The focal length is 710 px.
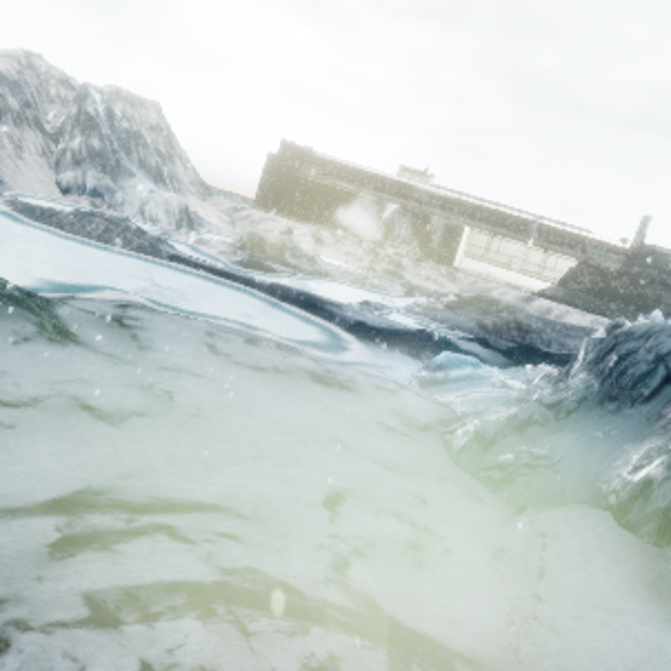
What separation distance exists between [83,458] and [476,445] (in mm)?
6469

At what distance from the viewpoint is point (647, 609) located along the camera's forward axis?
26.4 ft

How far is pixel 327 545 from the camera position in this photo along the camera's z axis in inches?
312

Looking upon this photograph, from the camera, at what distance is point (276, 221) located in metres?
42.5

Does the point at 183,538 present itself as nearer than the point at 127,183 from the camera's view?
Yes

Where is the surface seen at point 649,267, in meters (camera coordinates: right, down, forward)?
(19.11, -4.13, 42.03)

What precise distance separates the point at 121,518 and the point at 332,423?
19.1 feet

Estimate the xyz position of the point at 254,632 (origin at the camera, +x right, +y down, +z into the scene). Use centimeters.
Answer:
(-61, 229, 561)

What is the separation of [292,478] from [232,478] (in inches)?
34.4

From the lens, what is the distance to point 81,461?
8767mm

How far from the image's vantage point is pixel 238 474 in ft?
30.9

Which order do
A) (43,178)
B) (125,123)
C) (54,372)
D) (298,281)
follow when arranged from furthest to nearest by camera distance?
(125,123) → (43,178) → (298,281) → (54,372)

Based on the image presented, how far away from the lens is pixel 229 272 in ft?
81.4

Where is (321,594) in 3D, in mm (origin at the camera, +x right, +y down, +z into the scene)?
(-118, 2424, 6756)

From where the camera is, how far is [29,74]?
120ft

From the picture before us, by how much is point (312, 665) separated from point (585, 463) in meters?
6.82

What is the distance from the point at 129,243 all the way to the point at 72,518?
739 inches

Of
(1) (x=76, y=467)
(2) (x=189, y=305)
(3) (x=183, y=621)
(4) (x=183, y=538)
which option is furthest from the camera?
(2) (x=189, y=305)

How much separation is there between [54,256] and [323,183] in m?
27.0

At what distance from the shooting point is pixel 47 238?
77.0 ft

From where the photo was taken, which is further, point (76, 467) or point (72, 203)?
point (72, 203)

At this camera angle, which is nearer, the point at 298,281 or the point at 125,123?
the point at 298,281

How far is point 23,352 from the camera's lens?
11.4m
